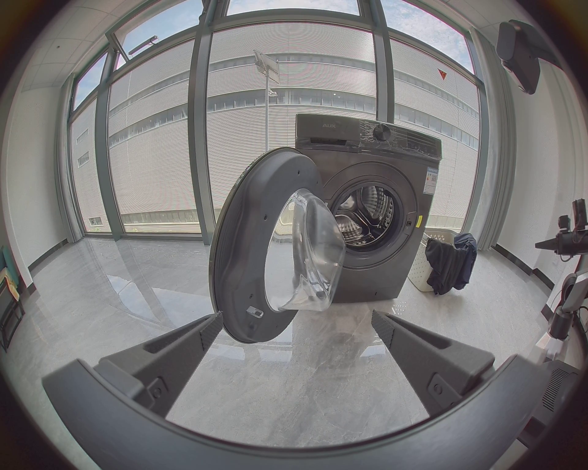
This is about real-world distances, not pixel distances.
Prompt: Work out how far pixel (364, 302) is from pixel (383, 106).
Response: 1397mm.

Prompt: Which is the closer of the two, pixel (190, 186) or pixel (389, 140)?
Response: Pixel (389, 140).

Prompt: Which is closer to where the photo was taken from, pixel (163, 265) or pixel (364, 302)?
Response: Pixel (364, 302).

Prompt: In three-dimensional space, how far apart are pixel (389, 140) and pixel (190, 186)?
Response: 1527mm.

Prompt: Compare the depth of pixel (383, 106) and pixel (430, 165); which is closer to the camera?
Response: Pixel (430, 165).

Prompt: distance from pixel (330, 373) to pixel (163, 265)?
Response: 1331mm.

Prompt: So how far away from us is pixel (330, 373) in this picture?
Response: 470mm.

